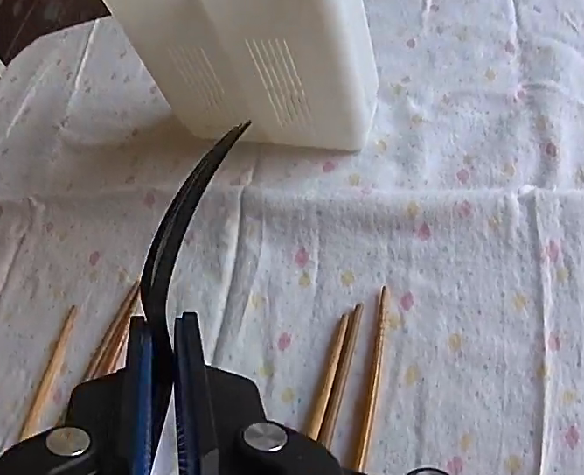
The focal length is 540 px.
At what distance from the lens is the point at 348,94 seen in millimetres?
296

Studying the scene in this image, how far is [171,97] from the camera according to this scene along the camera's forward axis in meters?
0.347

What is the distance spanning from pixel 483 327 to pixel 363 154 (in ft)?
0.442

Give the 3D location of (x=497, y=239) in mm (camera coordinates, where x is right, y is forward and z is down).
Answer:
(116, 287, 2)

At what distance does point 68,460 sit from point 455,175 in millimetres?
286

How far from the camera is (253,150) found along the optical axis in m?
0.364

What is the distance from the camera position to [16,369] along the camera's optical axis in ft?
1.025

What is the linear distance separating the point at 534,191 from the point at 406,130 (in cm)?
9.4

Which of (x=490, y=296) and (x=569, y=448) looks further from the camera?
(x=490, y=296)

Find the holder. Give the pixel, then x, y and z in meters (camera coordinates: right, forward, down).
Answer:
(247, 24), at (-0.019, 0.264, -0.110)

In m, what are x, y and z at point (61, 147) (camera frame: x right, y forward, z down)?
(-0.191, 0.418, -0.076)

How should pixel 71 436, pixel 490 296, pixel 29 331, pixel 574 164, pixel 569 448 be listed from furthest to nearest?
pixel 29 331 → pixel 574 164 → pixel 490 296 → pixel 569 448 → pixel 71 436

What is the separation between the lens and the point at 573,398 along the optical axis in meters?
0.232

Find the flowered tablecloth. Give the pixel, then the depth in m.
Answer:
(510, 294), 0.270 m

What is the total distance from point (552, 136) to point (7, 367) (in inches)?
15.05

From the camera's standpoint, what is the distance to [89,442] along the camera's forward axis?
78 mm

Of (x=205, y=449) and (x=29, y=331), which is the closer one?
(x=205, y=449)

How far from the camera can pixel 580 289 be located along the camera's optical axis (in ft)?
0.853

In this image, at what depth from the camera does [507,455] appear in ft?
0.748
